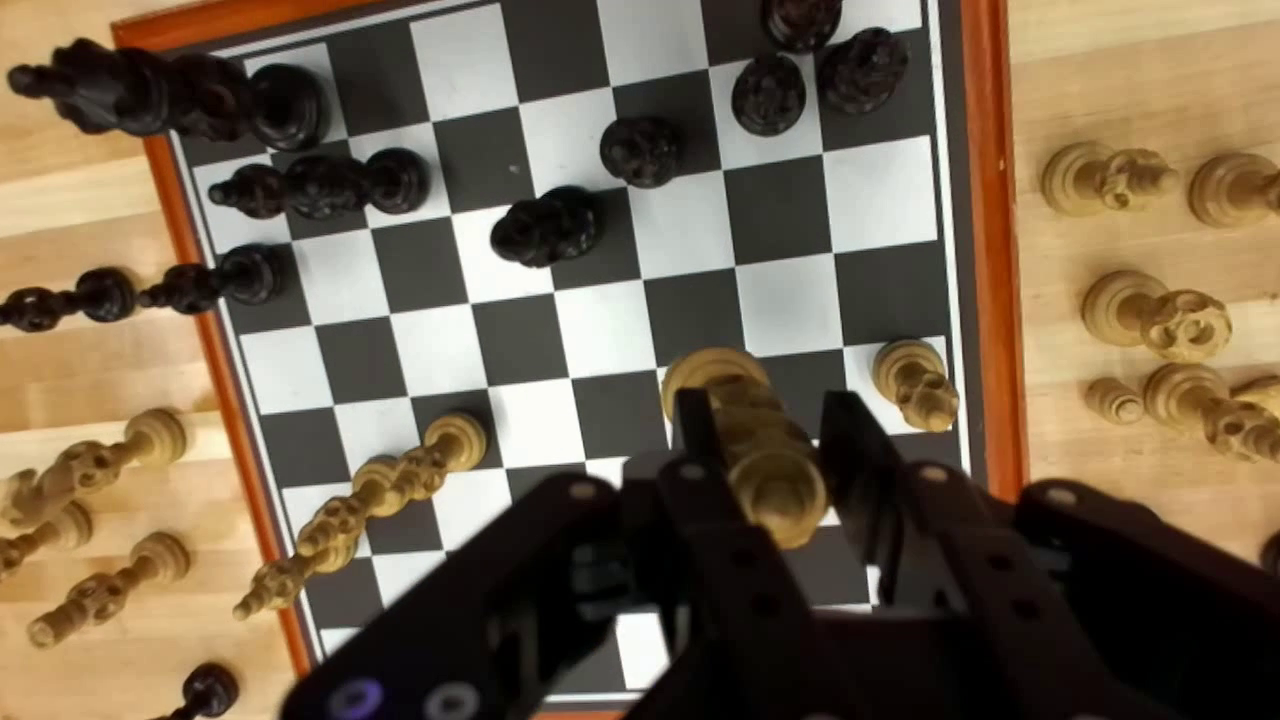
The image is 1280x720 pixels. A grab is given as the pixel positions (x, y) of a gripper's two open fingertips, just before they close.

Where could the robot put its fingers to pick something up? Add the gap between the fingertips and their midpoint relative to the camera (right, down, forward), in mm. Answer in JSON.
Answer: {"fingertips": [[190, 220], [239, 346]], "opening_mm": 55, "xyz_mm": [-180, -32, 311]}

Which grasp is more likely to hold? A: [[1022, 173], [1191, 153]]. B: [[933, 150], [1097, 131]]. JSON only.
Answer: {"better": "A", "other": "finger_hits_object"}

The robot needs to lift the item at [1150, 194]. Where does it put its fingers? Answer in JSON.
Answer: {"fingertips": [[1095, 237], [1114, 121]]}

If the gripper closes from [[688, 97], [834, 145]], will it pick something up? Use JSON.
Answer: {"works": false, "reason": "blocked"}

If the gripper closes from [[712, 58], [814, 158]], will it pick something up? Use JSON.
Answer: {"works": true}

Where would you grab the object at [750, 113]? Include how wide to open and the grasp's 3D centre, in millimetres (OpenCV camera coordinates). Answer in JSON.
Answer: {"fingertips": [[712, 90], [822, 100]], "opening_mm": 41, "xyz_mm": [48, -100, 277]}

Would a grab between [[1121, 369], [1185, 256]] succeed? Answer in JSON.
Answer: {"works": true}

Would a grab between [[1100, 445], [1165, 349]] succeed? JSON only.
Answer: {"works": false, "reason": "finger_hits_object"}

